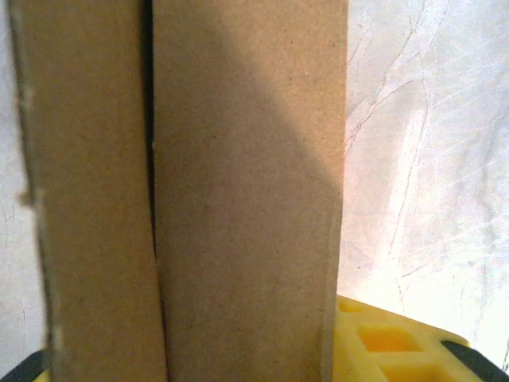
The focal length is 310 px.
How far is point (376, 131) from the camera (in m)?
0.20
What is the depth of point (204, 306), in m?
0.07
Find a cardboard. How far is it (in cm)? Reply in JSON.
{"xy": [250, 71], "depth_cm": 6.1}
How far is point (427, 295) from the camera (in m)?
0.21
